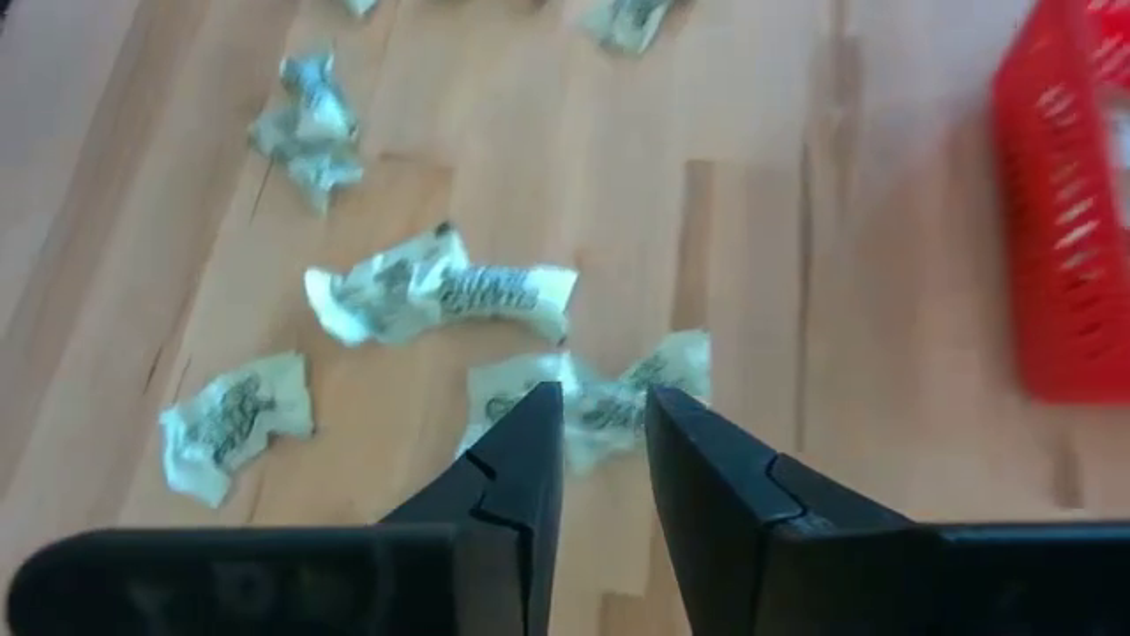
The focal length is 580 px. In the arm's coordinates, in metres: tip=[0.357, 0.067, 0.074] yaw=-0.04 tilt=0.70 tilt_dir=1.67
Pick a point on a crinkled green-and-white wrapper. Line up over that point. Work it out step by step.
Crinkled green-and-white wrapper: pixel (249, 407)
Where the gripper would land: (623, 455)
Offset right in the picture ≈ -0.126 m
Offset up in the picture ≈ 0.015 m
Picture right, in the arm's axes = (cos(yaw), sin(yaw)) = (cos(-0.04), sin(-0.04)) = (0.999, -0.040)
Picture up, in the arm's axes = (-sin(yaw), cos(yaw)) = (0.040, 0.999)
Move = offset right · picture right + offset up · picture up = -0.126 · (0.999, -0.040) + 0.015 · (0.040, 0.999) = (-0.125, 0.020) m
New position = tip + move = (0.357, 0.067) + (-0.125, 0.020) = (0.232, 0.087) m
Distance to move = √((-0.125)² + 0.020²) = 0.127 m
Lined up before the move (within 0.02 m)? 0.127 ≥ 0.02, so no
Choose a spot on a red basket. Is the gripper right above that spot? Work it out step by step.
Red basket: pixel (1069, 53)
Where the gripper would land: (623, 455)
Offset right in the picture ≈ 0.134 m
Offset up in the picture ≈ 0.109 m
Picture right, in the arm's axes = (cos(yaw), sin(yaw)) = (cos(-0.04), sin(-0.04)) = (0.999, -0.040)
Picture up, in the arm's axes = (-sin(yaw), cos(yaw)) = (0.040, 0.999)
Move = offset right · picture right + offset up · picture up = 0.134 · (0.999, -0.040) + 0.109 · (0.040, 0.999) = (0.138, 0.104) m
New position = tip + move = (0.357, 0.067) + (0.138, 0.104) = (0.495, 0.171) m
Distance to move = √(0.138² + 0.104²) = 0.173 m
Lined up (within 0.02 m)? 0.173 ≥ 0.02, so no
